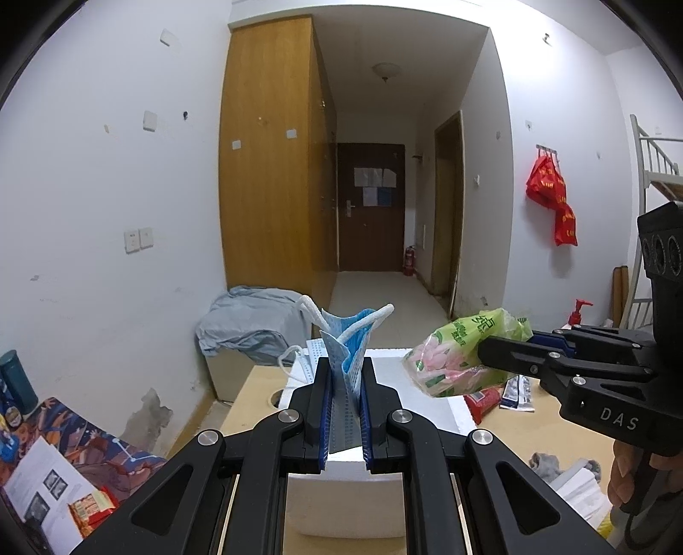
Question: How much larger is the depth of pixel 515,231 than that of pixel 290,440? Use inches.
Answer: 50.8

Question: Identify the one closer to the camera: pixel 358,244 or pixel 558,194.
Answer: pixel 558,194

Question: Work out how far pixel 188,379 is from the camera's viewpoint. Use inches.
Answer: 45.9

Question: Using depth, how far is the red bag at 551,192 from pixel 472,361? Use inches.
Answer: 66.9

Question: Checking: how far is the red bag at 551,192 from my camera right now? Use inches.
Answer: 44.8

